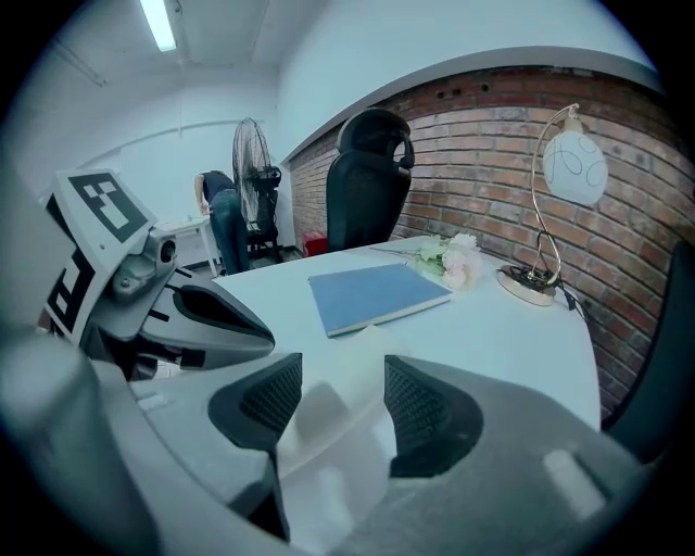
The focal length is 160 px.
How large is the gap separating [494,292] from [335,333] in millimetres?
328

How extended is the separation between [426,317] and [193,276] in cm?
28.1

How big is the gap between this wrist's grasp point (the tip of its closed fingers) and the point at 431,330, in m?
0.152

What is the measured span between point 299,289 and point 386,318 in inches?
6.32

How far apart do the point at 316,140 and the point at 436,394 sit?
188.3 cm

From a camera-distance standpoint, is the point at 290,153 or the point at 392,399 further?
the point at 290,153

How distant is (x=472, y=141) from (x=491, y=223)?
313 mm

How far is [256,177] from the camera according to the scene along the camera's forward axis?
873mm

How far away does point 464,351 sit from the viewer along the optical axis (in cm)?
16.1

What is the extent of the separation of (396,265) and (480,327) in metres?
0.207

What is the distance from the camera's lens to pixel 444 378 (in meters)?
0.067

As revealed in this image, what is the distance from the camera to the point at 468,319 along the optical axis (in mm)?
208

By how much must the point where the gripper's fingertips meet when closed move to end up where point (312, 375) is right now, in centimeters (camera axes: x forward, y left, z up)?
(3.6, 2.5, -4.4)

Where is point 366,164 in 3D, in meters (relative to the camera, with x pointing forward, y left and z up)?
(0.362, -0.053, 0.273)

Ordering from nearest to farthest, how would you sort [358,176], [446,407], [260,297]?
[446,407] → [260,297] → [358,176]

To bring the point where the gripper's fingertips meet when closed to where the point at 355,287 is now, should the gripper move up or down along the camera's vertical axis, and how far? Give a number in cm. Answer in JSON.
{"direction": "up", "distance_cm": 3.2}

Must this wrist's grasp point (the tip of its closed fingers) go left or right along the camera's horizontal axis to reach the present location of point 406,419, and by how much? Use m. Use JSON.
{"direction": "right", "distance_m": 0.044}

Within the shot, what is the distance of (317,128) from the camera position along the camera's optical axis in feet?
3.342

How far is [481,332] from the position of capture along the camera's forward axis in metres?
0.183

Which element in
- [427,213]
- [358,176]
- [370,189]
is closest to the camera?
[358,176]

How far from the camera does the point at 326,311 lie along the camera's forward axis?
0.221m

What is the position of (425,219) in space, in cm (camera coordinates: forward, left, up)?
(69.7, -36.9, 25.3)

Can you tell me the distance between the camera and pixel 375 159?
37.3 cm

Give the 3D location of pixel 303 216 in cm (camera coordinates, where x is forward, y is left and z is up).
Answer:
(209.8, 55.8, 77.5)

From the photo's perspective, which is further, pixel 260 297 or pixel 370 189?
pixel 370 189

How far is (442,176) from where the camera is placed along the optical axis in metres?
0.566

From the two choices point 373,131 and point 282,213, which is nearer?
point 373,131
